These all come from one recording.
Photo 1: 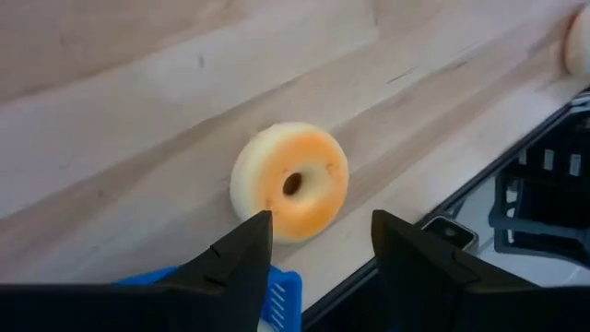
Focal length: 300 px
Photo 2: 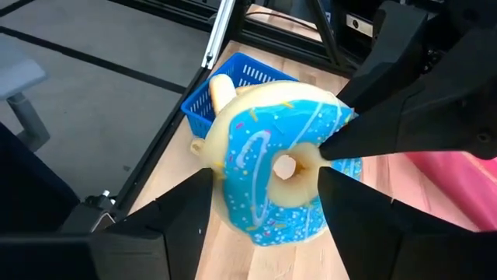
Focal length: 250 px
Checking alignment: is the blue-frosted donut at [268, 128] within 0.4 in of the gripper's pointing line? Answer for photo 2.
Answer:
No
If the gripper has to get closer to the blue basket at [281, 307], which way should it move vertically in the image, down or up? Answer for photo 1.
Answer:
Down
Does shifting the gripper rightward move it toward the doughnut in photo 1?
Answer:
No
